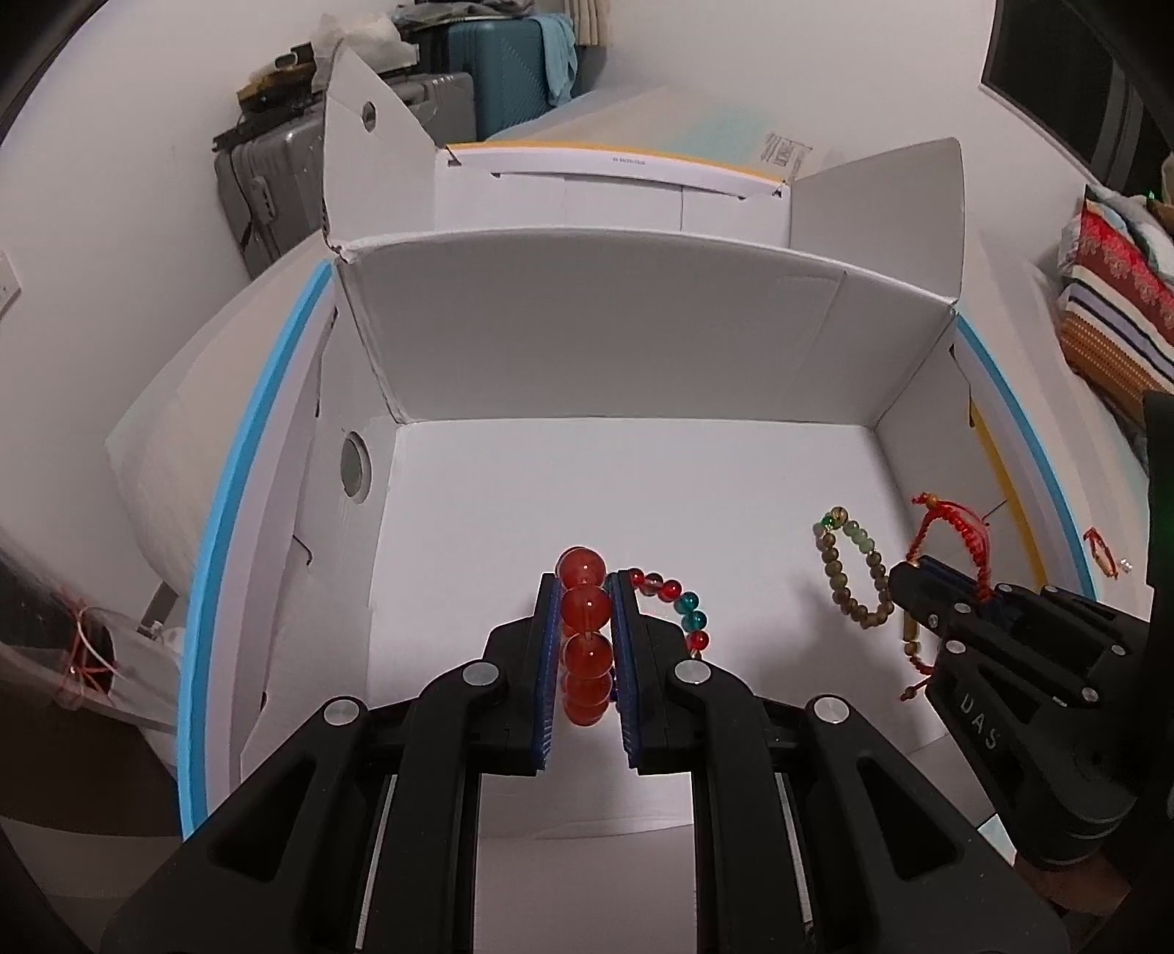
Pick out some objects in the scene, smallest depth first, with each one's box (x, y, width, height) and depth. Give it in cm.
1. red green bead bracelet: [629, 569, 81, 89]; 20.3 cm
2. brown green bead bracelet: [812, 507, 83, 123]; 22.9 cm
3. white cardboard box: [178, 53, 934, 851]; 23.2 cm
4. gray suitcase: [215, 73, 260, 204]; 41.5 cm

